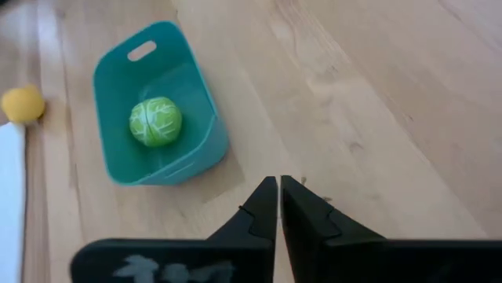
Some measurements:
Q: How far is it from the fingertips to the green fruit at (155, 114)? I need it in centimeters.
A: 16.3 centimetres
Q: 40 centimetres forward along the gripper axis — would that still leave it short of the yellow fruit at (23, 103)?
A: nope
Q: how much to nudge the hand left or right for the yellow fruit at (23, 103)
I need it in centimeters.
A: left by 29.0 centimetres
